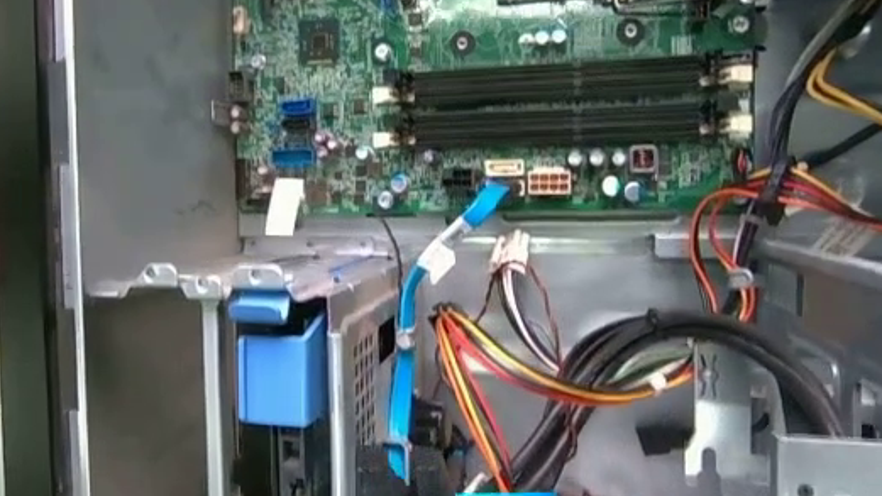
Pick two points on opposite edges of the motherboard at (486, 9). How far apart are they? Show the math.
True size: about 24.4 cm
Endpoints: (234, 9), (754, 9)
Size in pixels = 754 - 234 = 520 px
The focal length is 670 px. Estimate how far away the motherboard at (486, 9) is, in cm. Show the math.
Depth = focal length * true size / size in pixels = 670 * 24.4 / 520 = 31.4 cm
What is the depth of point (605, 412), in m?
0.325
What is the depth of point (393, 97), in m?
0.316
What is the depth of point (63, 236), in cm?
20.8
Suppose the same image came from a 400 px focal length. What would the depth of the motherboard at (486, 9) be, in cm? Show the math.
Depth = focal length * true size / size in pixels = 400 * 24.4 / 520 = 18.8 cm
